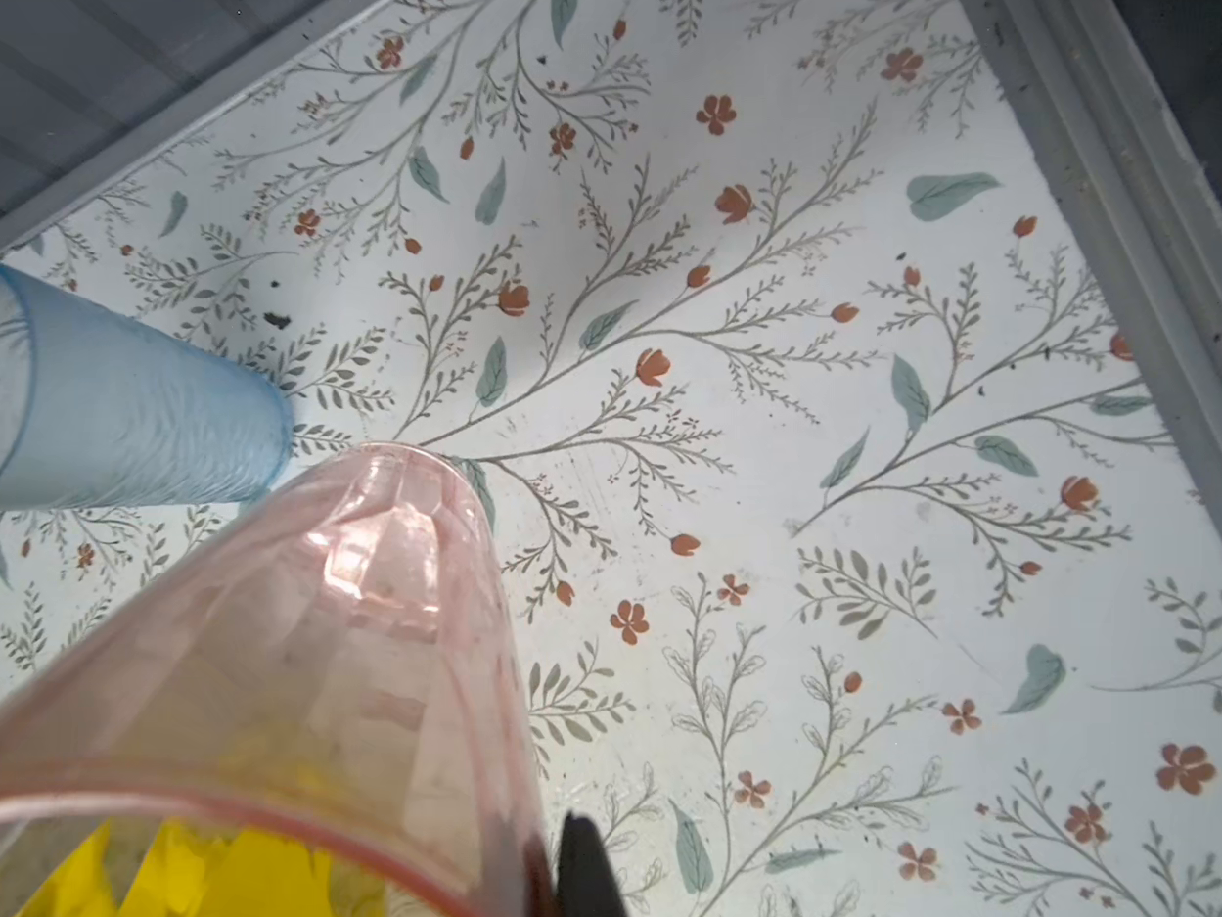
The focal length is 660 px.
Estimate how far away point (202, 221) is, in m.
0.370
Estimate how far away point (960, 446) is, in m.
0.254
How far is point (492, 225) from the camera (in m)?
0.319
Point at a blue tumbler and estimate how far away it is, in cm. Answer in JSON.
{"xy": [76, 405], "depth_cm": 22.4}
